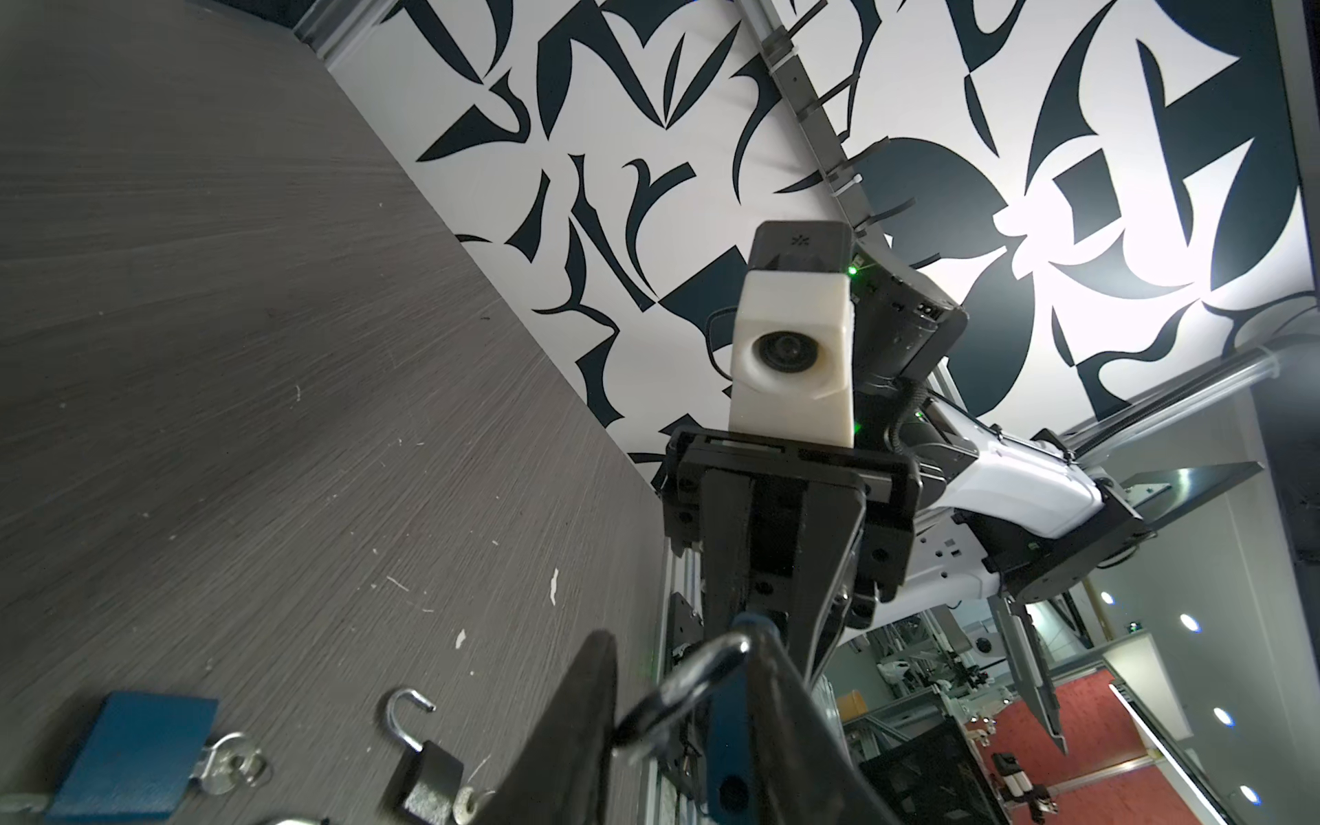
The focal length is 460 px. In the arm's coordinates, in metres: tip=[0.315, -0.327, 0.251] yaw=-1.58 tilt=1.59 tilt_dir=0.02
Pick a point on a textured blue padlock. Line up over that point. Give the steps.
Textured blue padlock: pixel (130, 771)
Going straight down, the gripper lands at: (672, 661)
Gap right in the picture: about -0.036 m
Gap up in the picture: about 0.038 m (measured parallel to the ground, though from here the point appears below the landing spot)
Picture right, in the arm's axes = (cos(yaw), sin(yaw)) = (cos(-1.58), sin(-1.58)) = (-0.009, -1.000)
Picture up, in the arm's axes = (-sin(yaw), cos(yaw)) = (1.000, -0.009)
Move = gap right * picture right + gap up * picture up = -0.036 * (-0.009, -1.000) + 0.038 * (1.000, -0.009) = (0.038, 0.036) m
Target = tip + move = (0.315, -0.327) + (0.038, 0.036) = (0.353, -0.291) m
Distance to move = sqrt(0.038^2 + 0.036^2) = 0.052 m
Lined up already (within 0.02 m)? 0.052 >= 0.02, so no
